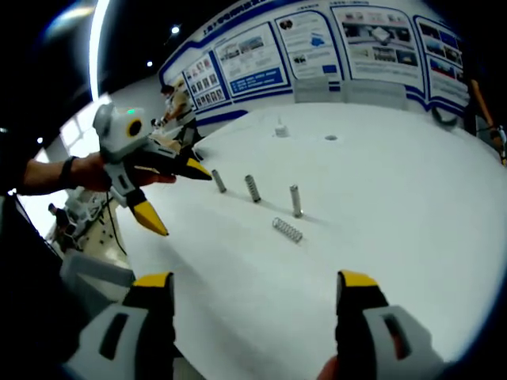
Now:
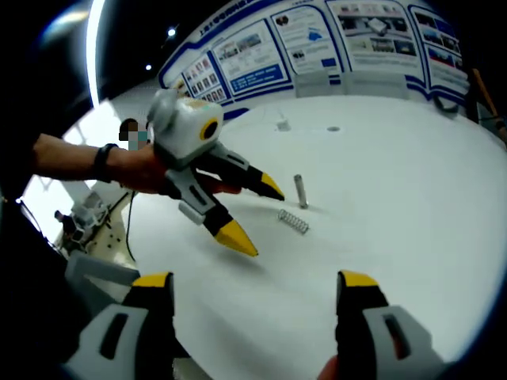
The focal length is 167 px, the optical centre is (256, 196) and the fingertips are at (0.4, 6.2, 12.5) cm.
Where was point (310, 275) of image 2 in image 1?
[306, 281]
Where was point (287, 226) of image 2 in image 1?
[281, 235]
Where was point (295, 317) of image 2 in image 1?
[291, 321]
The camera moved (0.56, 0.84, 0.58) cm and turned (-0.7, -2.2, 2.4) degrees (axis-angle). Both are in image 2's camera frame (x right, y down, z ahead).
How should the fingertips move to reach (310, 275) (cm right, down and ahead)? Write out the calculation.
Same point in image 1: (306, 281)
Lens distortion: too large to triangulate
Estimated depth ≈ 17.2 cm
Right of the camera ≈ 6.4 cm
Down from the camera ≈ 9.3 cm
From the fingertips = (right, down, depth) - fingertips = (6.4, 9.3, 17.2) - (0.4, 6.2, 12.5) = (6.0, 3.1, 4.7) cm
Between the fingers? no
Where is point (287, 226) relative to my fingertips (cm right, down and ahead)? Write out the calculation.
Same point in image 1: (281, 235)
Lens distortion: small
With the camera's turn undone = (281, 235) rotated by (0.7, 2.2, -2.4) degrees = (289, 232)
Disparity in y = 232 - 226 = 6 px, too small to triangulate
Estimated depth ≈ 23.9 cm
Right of the camera ≈ 4.7 cm
Down from the camera ≈ 4.5 cm
From the fingertips = (right, down, depth) - fingertips = (4.7, 4.5, 23.9) - (0.4, 6.2, 12.5) = (4.3, -1.7, 11.4) cm
Between the fingers? no
